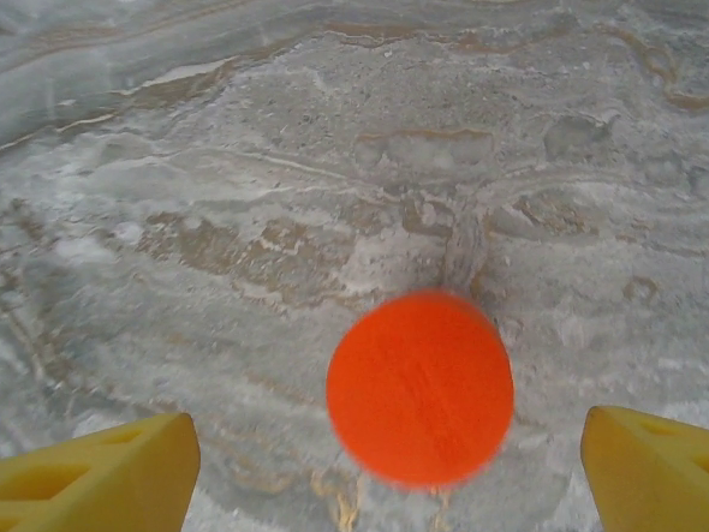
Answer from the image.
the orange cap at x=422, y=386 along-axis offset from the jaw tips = 2.6 cm
